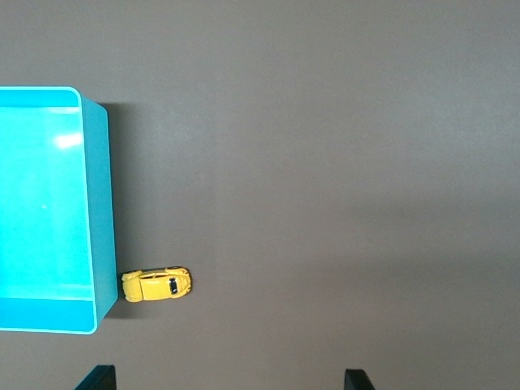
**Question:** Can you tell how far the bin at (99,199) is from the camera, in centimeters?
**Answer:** Estimated at 54 cm.

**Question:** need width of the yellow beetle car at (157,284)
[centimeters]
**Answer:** About 5 cm, judging by the image.

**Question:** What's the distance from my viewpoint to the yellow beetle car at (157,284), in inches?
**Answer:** It's roughly 23 in from the lens.

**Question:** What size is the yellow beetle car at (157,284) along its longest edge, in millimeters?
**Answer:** 109 mm, roughly.

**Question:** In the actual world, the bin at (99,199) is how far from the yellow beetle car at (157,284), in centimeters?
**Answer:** Looks like 15 cm.

